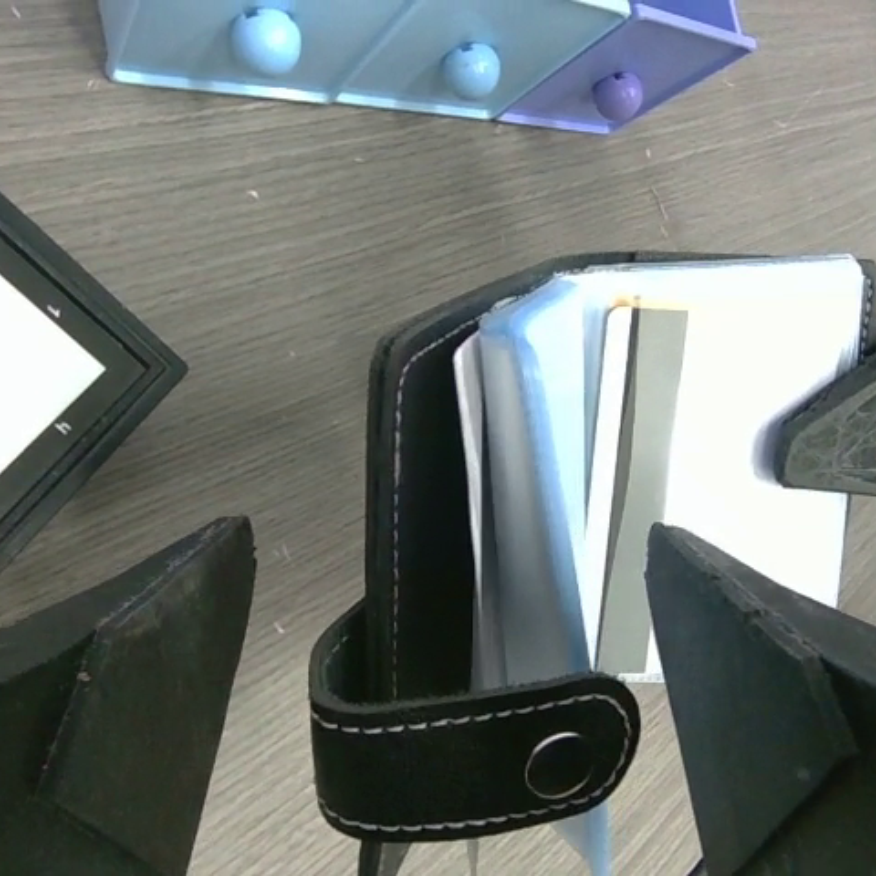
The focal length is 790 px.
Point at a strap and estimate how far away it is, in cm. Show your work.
Pixel: (475, 765)
Edge pixels: (310, 705), (609, 794)
Size in pixels = sqrt((609 - 310)**2 + (794 - 705)**2) = 312 px
Actual size ~ 3.7 cm
Distance from the camera = focal length * actual size / size in pixels = 790 * 3.7 / 312 = 9.4 cm
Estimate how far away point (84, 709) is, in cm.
8.2
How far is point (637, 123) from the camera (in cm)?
37.7
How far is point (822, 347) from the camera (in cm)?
17.6
